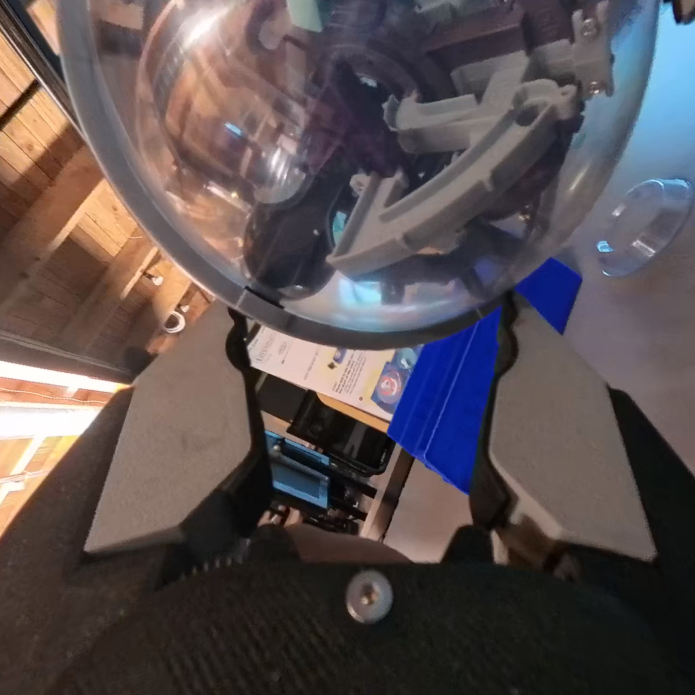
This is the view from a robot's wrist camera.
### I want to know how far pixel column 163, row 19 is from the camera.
Pixel column 163, row 19 lies at roughly 3.1 in from the camera.

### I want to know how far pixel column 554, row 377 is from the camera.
Pixel column 554, row 377 lies at roughly 3.5 in from the camera.

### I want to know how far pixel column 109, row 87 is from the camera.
Pixel column 109, row 87 lies at roughly 3.3 in from the camera.

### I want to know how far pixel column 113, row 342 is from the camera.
Pixel column 113, row 342 lies at roughly 199.8 in from the camera.

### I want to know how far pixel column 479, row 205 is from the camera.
Pixel column 479, row 205 lies at roughly 2.9 in from the camera.

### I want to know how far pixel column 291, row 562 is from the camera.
Pixel column 291, row 562 lies at roughly 2.2 in from the camera.

